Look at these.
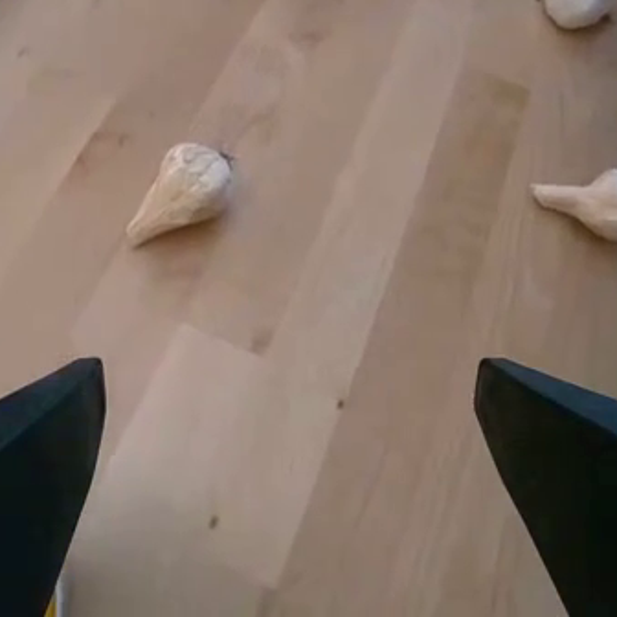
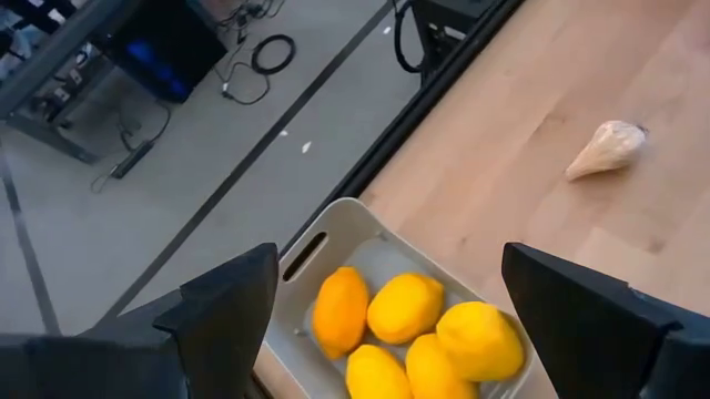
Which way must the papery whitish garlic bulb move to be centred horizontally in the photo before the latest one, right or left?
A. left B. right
B.
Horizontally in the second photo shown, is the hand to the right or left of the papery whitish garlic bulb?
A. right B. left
B.
